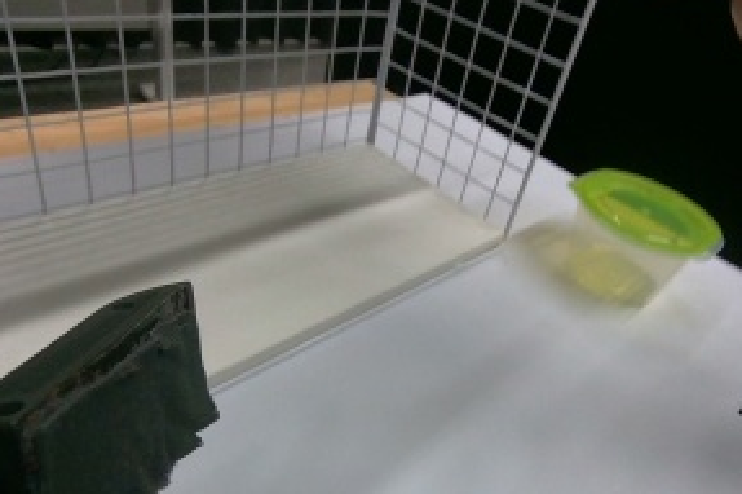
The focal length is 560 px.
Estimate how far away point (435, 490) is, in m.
0.258
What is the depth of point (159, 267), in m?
0.308
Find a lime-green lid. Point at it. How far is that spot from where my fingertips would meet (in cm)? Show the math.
Where the fingertips would meet: pixel (469, 324), depth: about 11.4 cm
Lime-green lid: pixel (637, 205), depth: about 42.0 cm
Forward = object depth - fingertip depth = 42.0 - 11.4 = 30.6 cm
Right of the fingertips: about 15.2 cm
Down from the fingertips: about -6.9 cm
Distance = sqrt(forward^2 + right^2 + down^2) = sqrt(30.6^2 + 15.2^2 + (-6.9)^2) = 34.9 cm
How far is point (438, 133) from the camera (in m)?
0.566
